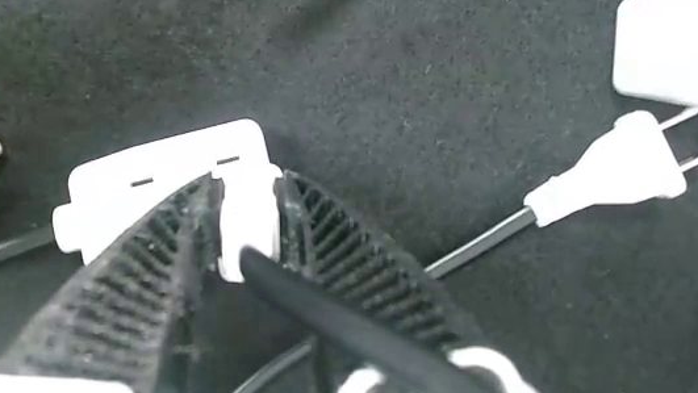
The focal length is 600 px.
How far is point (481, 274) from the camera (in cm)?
16.3
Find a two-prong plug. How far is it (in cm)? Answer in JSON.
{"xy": [610, 174], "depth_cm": 16.1}
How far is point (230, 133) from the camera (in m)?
0.157
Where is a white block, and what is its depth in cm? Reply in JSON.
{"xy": [669, 44], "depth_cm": 15.9}
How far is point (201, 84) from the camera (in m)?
0.166
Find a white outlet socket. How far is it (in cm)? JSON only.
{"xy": [143, 195], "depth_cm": 14.8}
